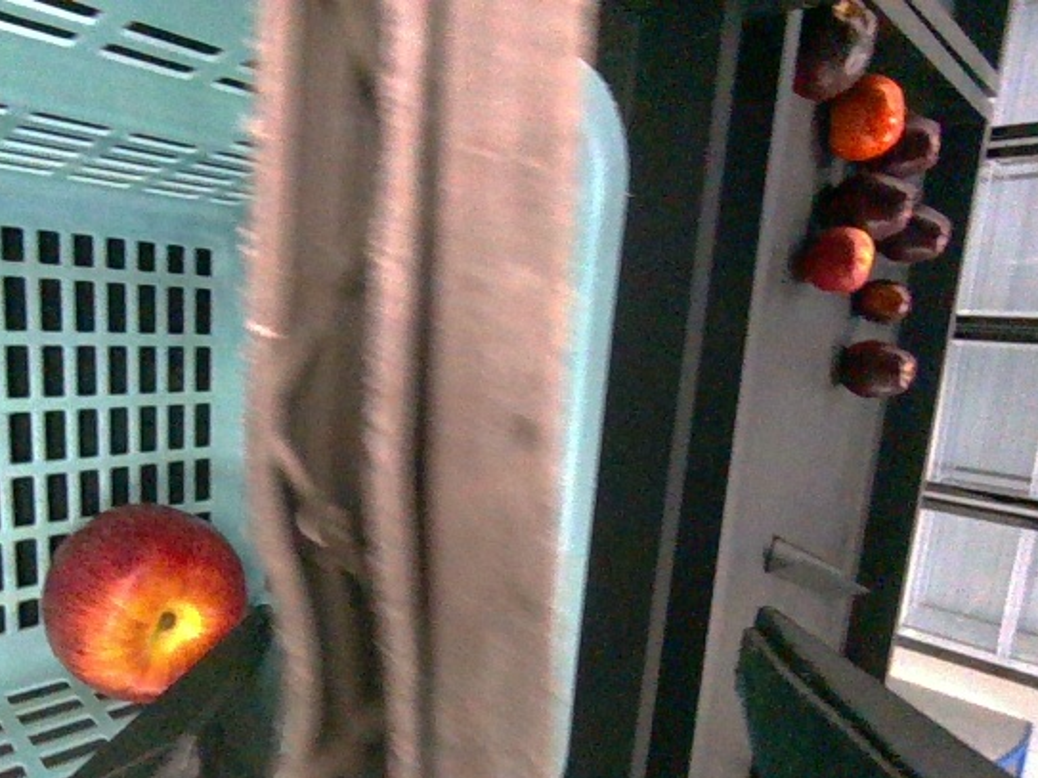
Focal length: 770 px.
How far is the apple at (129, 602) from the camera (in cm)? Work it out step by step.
Real size ≈ 7.8 cm
Opposite edges: (64, 664), (211, 526)
Apparent size = sqrt((211 - 64)^2 + (664 - 526)^2) = 202 px
Depth = focal length * real size / apparent size = 770 * 7.8 / 202 = 29.7 cm
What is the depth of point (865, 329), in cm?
111.2
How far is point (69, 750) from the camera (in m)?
0.292
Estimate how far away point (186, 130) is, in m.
0.241
